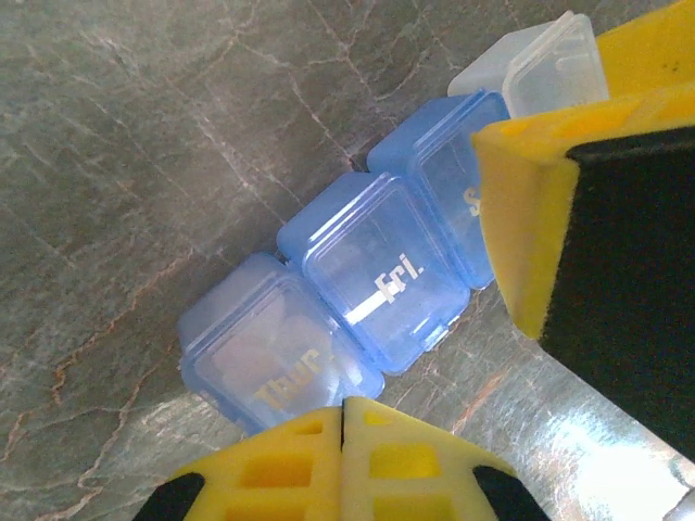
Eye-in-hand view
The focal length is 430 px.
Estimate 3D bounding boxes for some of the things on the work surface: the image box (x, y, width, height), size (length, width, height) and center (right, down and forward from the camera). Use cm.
blue plastic pill organizer: [278, 173, 191, 201]; [4.0, 2.8, 2.3]; [0.5, 0.2, 9.9] cm

